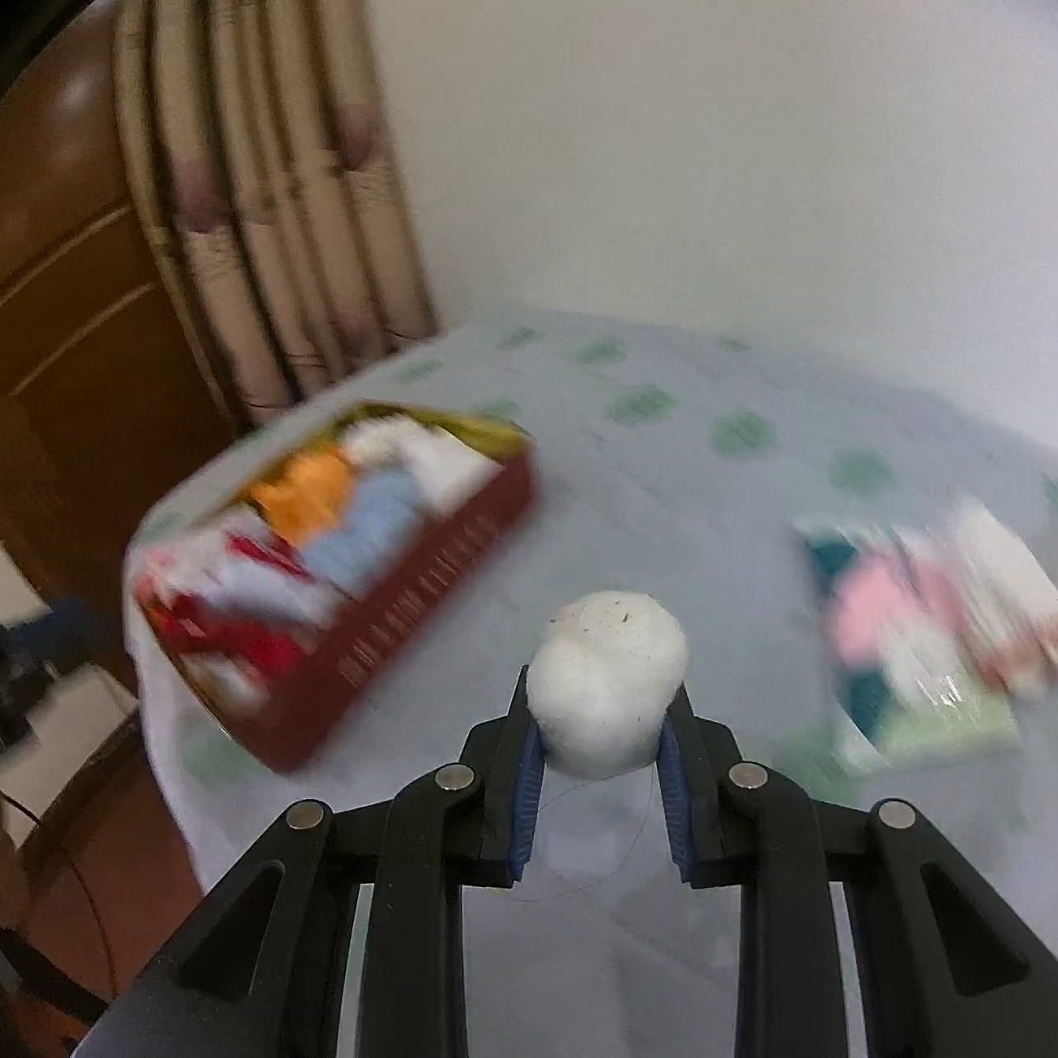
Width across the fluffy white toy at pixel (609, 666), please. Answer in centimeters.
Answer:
3.1 centimeters
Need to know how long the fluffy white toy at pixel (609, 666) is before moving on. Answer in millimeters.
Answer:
Looks like 43 millimeters.
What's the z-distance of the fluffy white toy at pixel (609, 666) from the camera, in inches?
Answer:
Looks like 4.0 inches.
